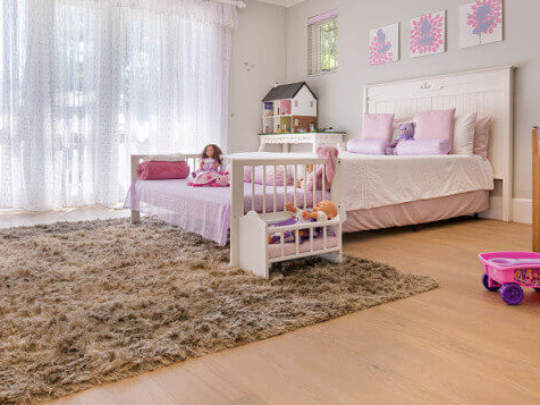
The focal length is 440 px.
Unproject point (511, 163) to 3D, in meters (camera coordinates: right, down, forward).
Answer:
(2.07, -0.34, 3.85)

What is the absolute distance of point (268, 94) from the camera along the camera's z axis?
5.86m

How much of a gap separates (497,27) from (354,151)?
165cm

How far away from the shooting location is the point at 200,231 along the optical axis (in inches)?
109

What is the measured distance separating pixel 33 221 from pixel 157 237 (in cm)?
141

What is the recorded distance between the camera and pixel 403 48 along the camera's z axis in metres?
4.56

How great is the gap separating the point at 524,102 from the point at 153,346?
3620 millimetres

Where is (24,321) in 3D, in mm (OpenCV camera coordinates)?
(-905, 434, 1638)

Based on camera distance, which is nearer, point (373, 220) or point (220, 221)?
point (220, 221)

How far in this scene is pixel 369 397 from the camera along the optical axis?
1.25 meters

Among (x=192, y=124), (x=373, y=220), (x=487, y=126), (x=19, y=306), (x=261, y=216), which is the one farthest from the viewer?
(x=192, y=124)

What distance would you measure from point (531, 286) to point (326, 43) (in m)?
4.36

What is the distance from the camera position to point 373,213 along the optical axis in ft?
10.5

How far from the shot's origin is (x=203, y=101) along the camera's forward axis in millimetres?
5271

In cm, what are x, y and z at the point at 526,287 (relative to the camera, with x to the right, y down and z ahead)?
(114, 37, 204)

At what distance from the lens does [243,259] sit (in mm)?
2372

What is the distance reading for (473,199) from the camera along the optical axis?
3.89m

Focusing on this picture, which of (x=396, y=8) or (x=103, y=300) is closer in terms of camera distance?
(x=103, y=300)

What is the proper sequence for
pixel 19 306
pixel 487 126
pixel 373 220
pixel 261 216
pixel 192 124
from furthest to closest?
pixel 192 124 > pixel 487 126 > pixel 373 220 > pixel 261 216 > pixel 19 306

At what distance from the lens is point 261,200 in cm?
258

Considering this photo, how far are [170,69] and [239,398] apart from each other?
14.4ft

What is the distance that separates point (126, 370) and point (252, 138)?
15.6ft

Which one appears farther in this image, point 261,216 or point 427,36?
point 427,36
